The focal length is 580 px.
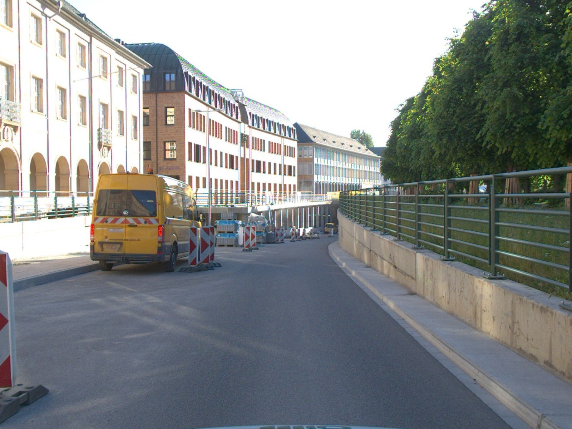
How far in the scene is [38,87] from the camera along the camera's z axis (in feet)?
118

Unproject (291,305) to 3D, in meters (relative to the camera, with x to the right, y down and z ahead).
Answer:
(0.10, 1.47, 9.84)

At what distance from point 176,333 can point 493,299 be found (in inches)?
155

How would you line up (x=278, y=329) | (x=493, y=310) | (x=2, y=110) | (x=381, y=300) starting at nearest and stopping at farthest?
1. (x=493, y=310)
2. (x=278, y=329)
3. (x=381, y=300)
4. (x=2, y=110)

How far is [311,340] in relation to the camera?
7.01 m

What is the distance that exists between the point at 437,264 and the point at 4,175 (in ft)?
112

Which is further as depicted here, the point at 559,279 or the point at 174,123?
the point at 174,123

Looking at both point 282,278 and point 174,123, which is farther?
point 174,123

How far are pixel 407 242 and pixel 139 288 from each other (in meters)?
5.64

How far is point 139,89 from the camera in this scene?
176 feet

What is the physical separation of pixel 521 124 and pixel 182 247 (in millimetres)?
12085

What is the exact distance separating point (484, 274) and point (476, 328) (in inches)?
25.9

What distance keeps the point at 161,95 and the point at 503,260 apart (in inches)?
2454

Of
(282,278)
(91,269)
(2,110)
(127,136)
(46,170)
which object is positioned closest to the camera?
(282,278)

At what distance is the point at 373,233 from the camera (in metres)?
16.4

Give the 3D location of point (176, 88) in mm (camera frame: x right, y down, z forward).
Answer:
(-12564, -13716, 65797)

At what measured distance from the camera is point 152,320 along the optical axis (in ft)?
27.1

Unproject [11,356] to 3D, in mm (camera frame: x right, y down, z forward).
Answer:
(-2123, 1050, 4439)

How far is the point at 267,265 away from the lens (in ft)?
60.0

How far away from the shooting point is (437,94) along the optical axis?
32993 millimetres

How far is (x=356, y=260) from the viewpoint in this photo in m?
18.9

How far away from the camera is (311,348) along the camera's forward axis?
672 cm

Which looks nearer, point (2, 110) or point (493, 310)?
point (493, 310)
